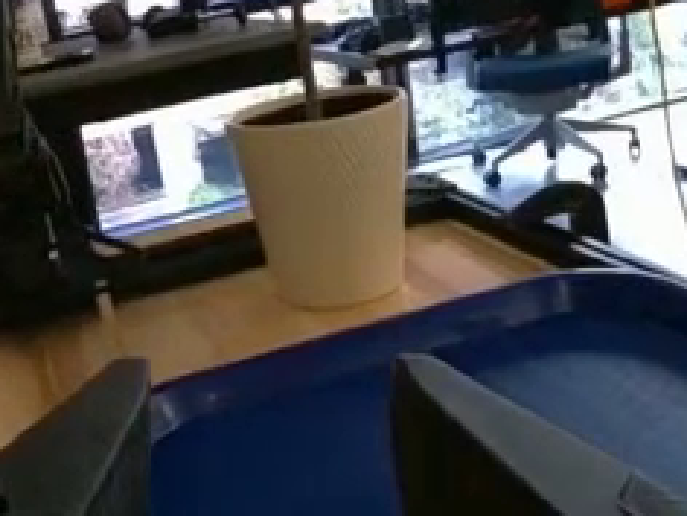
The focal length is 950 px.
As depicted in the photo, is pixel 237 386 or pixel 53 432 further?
pixel 237 386

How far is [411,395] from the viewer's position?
0.329ft

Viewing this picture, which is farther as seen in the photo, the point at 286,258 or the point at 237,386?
the point at 286,258

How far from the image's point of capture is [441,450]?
0.092m

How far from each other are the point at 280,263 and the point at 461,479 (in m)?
0.609

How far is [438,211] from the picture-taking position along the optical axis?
850 millimetres

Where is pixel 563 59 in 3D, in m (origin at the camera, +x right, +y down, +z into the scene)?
(0.760, -0.706, 3.502)

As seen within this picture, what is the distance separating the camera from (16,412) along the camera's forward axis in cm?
59.3

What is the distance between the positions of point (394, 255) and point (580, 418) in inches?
8.99

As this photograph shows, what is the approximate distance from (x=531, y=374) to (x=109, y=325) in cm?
32.6

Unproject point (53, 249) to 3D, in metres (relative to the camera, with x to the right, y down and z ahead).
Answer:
(-0.237, -0.007, 0.747)

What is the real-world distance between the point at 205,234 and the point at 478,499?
0.754m

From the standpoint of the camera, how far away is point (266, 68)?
117.2cm

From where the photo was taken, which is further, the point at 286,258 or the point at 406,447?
the point at 286,258

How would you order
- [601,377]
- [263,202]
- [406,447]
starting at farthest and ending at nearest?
[263,202], [601,377], [406,447]

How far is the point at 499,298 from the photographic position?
0.627 meters

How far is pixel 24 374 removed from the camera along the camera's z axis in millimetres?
648

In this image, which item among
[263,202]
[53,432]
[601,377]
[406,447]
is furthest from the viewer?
[263,202]

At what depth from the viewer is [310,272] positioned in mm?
682

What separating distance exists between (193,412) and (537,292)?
235mm

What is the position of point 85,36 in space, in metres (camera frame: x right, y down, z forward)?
(-0.398, -0.341, 1.405)

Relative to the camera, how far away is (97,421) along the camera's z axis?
3.29 inches

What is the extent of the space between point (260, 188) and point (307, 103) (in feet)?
0.246
